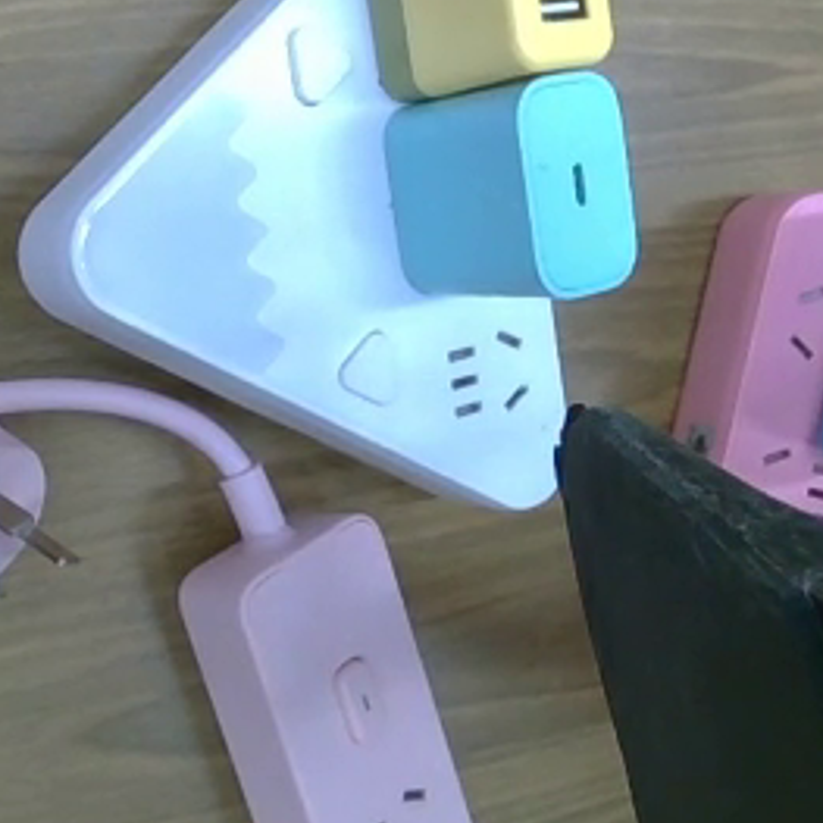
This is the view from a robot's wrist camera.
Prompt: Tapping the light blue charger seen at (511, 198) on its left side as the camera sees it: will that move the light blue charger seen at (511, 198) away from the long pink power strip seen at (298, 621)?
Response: yes

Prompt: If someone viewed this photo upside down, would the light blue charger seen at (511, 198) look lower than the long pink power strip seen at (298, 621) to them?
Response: yes

